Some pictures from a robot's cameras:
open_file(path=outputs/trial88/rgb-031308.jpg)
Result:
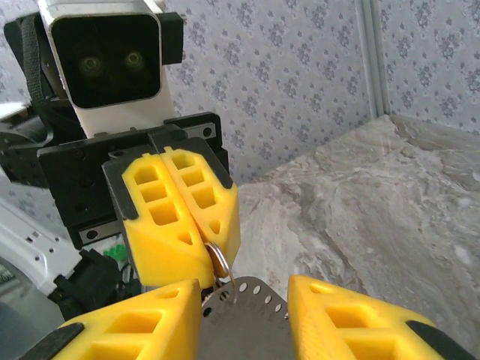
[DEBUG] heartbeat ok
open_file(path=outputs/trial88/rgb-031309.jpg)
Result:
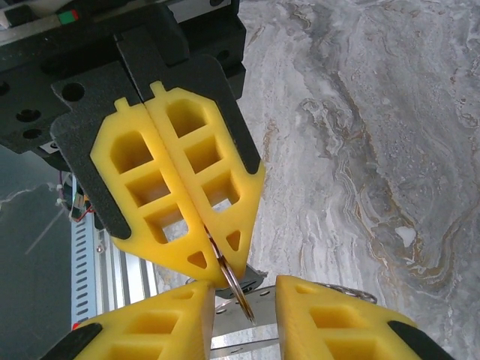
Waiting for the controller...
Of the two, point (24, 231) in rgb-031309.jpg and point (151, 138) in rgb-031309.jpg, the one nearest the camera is point (151, 138) in rgb-031309.jpg.
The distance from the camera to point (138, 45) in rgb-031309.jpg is 3.3 in.
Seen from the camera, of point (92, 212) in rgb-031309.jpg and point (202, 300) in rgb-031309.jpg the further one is point (92, 212) in rgb-031309.jpg.
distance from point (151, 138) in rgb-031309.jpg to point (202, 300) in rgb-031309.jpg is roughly 1.8 in
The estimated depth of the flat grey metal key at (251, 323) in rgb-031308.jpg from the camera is 4.4 in.
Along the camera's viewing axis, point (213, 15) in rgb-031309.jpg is 4.4 in out.
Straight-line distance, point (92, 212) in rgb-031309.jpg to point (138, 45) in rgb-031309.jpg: 16.9 in.
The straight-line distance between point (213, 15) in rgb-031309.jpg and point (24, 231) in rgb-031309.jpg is 20.9 in.
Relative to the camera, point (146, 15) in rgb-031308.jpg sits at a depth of 4.8 in.
